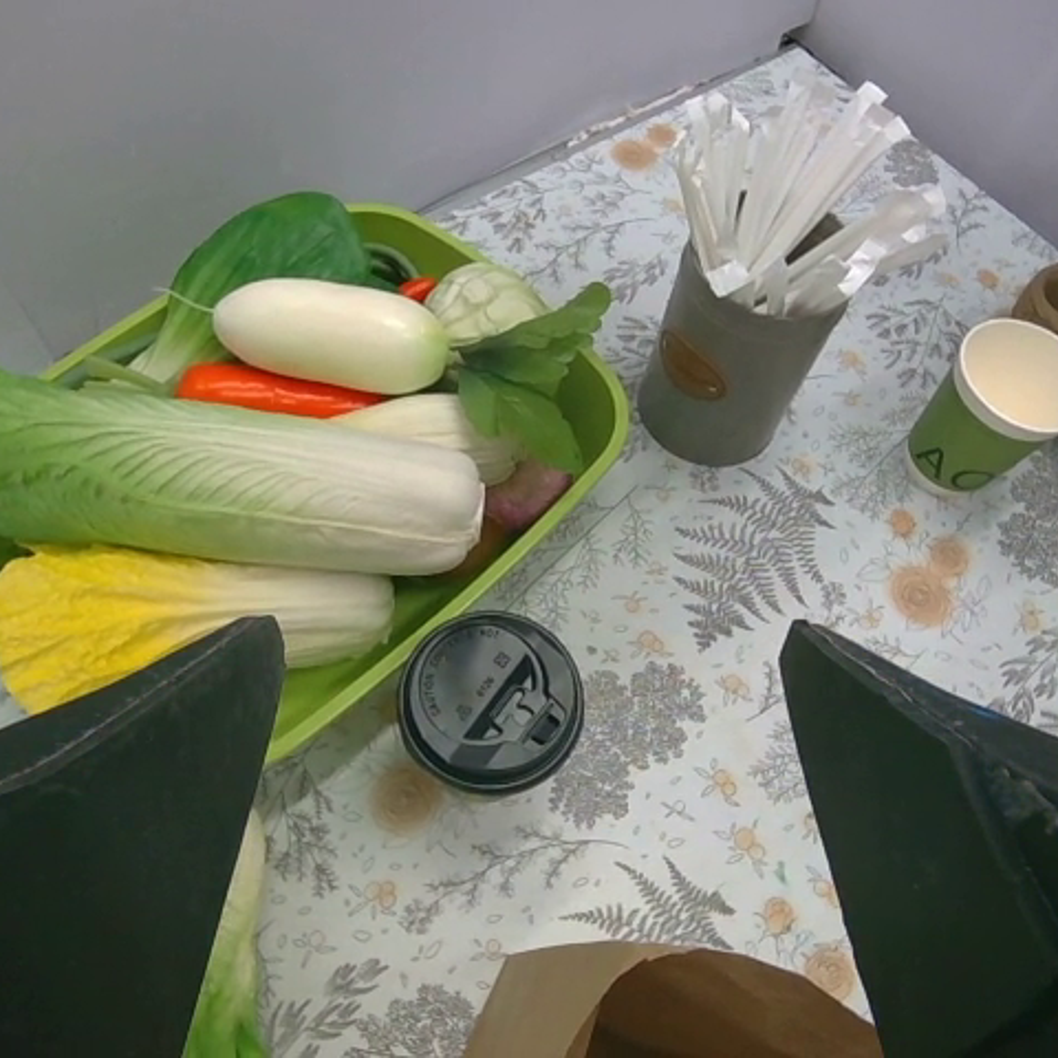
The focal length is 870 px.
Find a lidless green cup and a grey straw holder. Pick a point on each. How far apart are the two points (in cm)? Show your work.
Lidless green cup: at (1021, 391), depth ≈ 54.0 cm
Grey straw holder: at (726, 369), depth ≈ 52.9 cm
Difference across the image ≈ 19.0 cm
Depth difference = 54.0 - 52.9 = 1.1 cm
Straight-line distance = √(difference across the image² + depth difference²) = √(19.0² + 1.1²) = 19.0 cm
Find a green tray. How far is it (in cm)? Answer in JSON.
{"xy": [408, 236], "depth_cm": 59.7}
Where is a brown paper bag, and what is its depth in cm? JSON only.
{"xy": [697, 986], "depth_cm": 21.1}
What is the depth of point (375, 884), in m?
0.474
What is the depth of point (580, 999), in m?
0.200
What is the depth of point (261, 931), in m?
0.457
